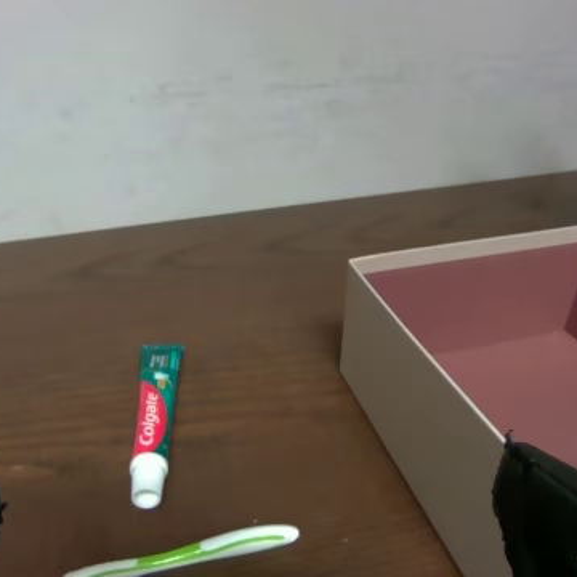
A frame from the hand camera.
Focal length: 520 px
The off-center distance of the toothbrush at pixel (252, 539) from the gripper centerline is 0.3 inches right.
The off-center distance of the toothpaste tube at pixel (159, 355) from the gripper centerline is 2.3 inches left.
In the eye-in-hand camera, the up/down gap between the gripper's aim and the toothbrush at pixel (252, 539) is 6.1 inches down.
To be level with the toothpaste tube at pixel (159, 355), the gripper must still advance 10.0 inches.
